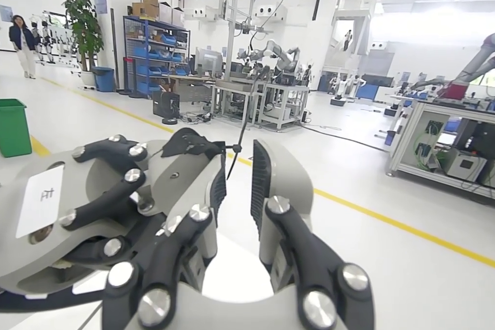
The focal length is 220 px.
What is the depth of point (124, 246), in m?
0.11
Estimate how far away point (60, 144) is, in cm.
226.0
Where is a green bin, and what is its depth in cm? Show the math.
Position in the image: (7, 127)
Edges: (1, 98), (10, 157)
Size in pixels = sqrt((10 - 1)^2 + (157 - 98)^2) = 60 px
Actual size: about 50.5 cm
Depth = focal length * actual size / size in pixels = 220 * 50.5 / 60 = 185.2 cm
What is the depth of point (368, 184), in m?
2.44
